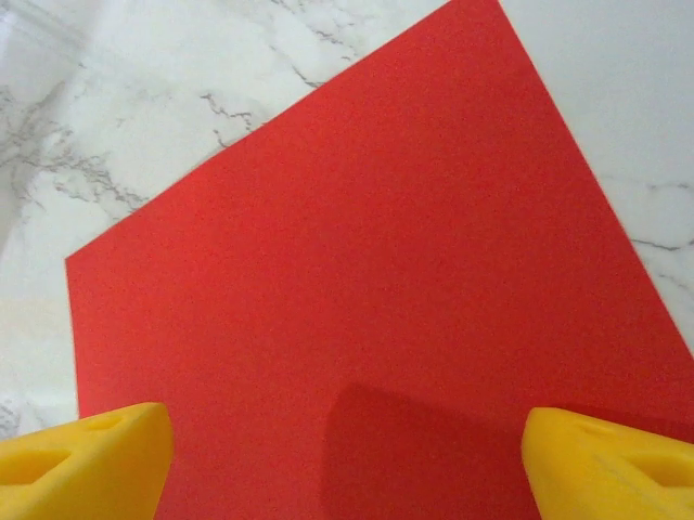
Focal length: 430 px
Of the two, the red sheet near (369, 270) and the spot at pixel (261, 144), the one nearest the camera is the red sheet near (369, 270).
The red sheet near (369, 270) lies at a distance from the spot at pixel (582, 317) of about 2 in.
Seen from the camera, of the spot at pixel (141, 31) and the spot at pixel (515, 288) the further one is the spot at pixel (141, 31).
